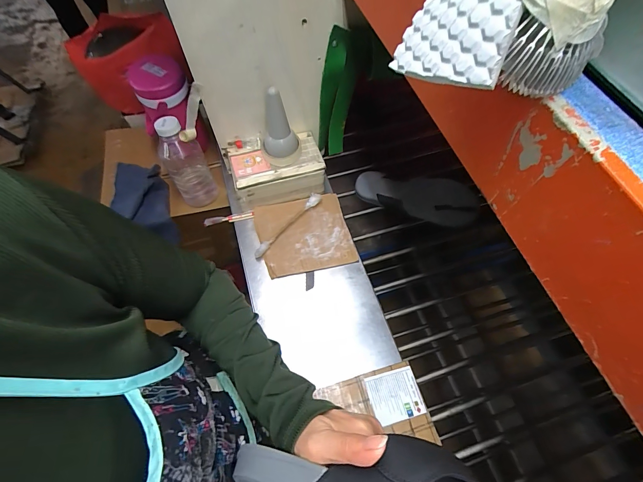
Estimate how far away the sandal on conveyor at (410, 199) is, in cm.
74.5
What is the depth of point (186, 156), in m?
0.700
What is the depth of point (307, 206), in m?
0.665
